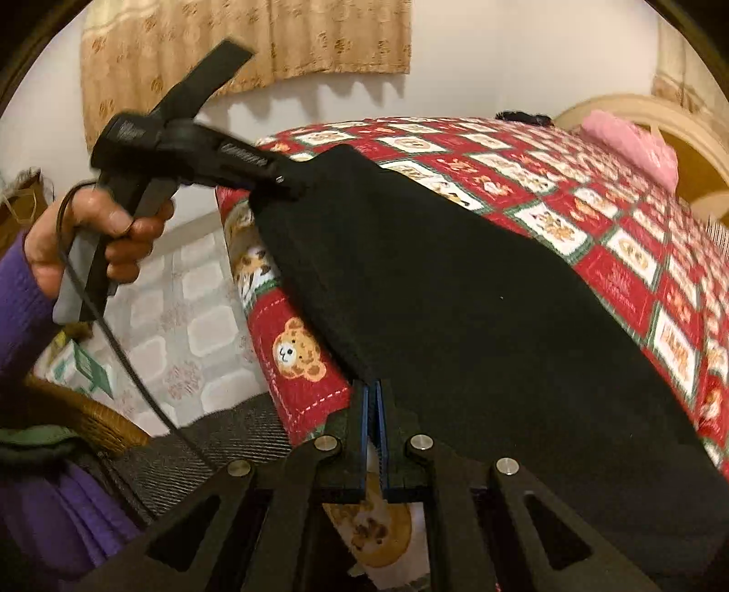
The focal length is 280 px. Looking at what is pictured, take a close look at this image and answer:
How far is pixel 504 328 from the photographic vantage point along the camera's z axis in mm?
144

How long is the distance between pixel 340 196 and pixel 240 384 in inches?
28.49

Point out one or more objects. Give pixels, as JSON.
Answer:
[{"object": "wicker basket", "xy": [82, 418]}]

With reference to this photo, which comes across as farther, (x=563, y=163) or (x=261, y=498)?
(x=563, y=163)

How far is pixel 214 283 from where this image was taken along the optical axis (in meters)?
1.023

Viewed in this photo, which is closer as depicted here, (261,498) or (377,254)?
(261,498)

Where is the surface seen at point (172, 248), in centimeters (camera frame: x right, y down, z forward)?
(-103.4, -33.6, 119.0)

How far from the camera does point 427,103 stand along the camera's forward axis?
52.25 inches

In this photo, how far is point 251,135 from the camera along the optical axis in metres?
1.035

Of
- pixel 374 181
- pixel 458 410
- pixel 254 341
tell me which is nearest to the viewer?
pixel 458 410

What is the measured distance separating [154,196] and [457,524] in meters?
0.219

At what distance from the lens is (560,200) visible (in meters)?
0.288

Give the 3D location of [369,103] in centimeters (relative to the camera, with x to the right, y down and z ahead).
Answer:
(0.9, -111.2, 119.2)

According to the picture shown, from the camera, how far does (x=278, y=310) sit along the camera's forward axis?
16.4cm

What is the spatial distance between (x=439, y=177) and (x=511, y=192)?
0.091 m

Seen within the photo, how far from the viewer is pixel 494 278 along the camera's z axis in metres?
0.165

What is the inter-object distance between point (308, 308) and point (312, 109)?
137.0 centimetres

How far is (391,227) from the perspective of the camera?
0.621ft
